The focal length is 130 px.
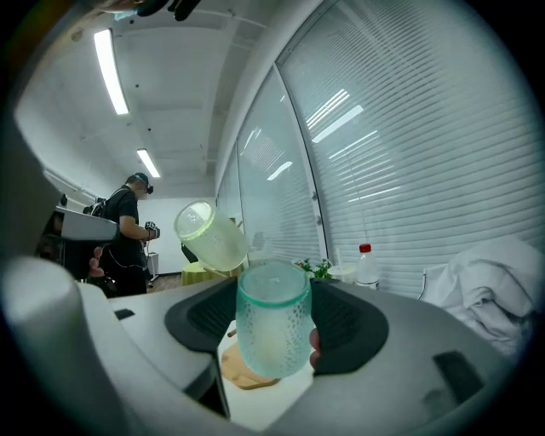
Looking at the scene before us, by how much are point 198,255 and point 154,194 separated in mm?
4883

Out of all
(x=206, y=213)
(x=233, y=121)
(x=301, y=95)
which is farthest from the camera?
(x=233, y=121)

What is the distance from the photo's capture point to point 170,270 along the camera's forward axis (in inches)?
122.24

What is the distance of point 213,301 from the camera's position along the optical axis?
6.1 cm

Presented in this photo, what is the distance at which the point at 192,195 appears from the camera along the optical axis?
3.838m

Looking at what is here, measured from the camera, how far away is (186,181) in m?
3.793

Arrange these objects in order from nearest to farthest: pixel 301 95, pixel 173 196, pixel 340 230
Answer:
1. pixel 340 230
2. pixel 301 95
3. pixel 173 196

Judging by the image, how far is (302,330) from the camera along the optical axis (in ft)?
0.252

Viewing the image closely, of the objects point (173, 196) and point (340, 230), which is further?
point (173, 196)

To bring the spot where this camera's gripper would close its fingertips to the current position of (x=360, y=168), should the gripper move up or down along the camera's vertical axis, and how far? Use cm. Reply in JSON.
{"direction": "up", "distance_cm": 20.9}

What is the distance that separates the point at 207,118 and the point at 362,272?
3.064m

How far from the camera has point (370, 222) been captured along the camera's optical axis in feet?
1.195

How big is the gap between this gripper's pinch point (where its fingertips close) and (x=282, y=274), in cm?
2.1

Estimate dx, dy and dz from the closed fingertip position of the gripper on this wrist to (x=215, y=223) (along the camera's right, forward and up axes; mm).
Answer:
(-58, 30, 43)

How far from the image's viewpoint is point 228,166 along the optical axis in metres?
2.080

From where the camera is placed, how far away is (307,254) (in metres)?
0.618

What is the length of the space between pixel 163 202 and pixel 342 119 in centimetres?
478.0

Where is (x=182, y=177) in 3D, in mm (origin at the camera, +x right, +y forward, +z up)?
(-3066, 3736, 1234)

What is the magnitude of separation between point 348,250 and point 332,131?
0.477 m

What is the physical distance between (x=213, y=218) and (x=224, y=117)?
118.08 inches

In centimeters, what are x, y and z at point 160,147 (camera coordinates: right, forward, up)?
(-278.5, 235.3, 163.6)

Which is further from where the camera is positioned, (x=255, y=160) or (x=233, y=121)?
(x=233, y=121)

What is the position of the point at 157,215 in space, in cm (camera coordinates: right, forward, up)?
(-361.6, 319.9, -5.5)

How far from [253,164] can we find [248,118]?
0.619 m

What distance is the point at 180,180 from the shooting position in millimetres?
3683

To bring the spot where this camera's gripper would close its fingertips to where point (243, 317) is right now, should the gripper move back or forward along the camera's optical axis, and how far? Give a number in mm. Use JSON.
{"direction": "back", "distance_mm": 28}

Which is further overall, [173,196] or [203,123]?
[173,196]
